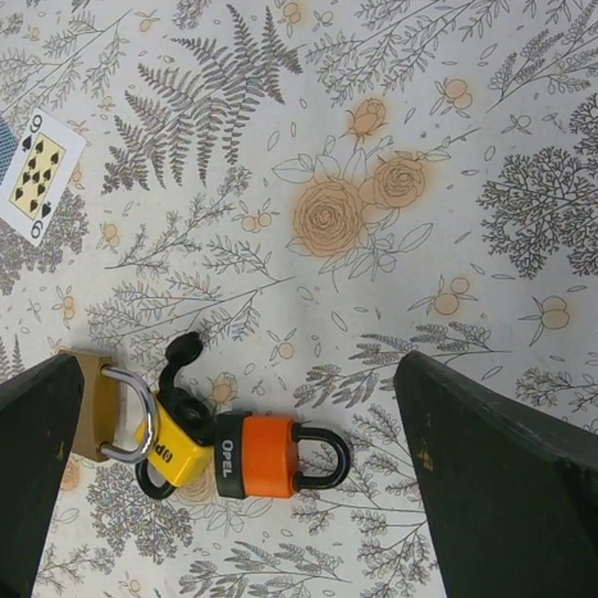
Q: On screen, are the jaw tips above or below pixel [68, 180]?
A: The jaw tips appear below pixel [68, 180] in the image.
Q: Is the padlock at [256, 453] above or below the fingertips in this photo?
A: The padlock at [256, 453] appears below the fingertips in the photo.
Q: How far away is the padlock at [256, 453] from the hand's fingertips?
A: The padlock at [256, 453] is 15.9 cm away.
